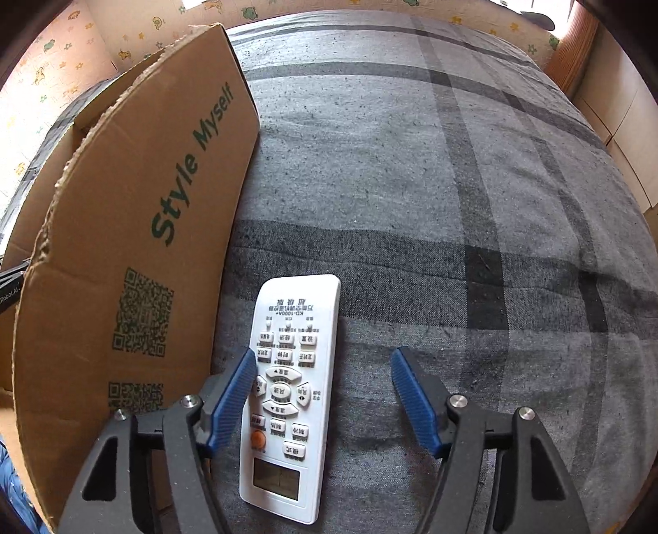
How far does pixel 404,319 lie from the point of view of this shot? 13.0 cm.
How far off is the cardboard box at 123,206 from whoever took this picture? 7.0 cm.
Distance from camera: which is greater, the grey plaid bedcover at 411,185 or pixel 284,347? The grey plaid bedcover at 411,185.
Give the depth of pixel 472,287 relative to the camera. 13.0 cm.
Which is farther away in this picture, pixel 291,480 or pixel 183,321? Pixel 183,321.
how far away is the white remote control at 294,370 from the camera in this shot 10.6 cm.
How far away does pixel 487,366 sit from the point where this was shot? 11.3 cm.
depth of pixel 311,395 10.1 cm.
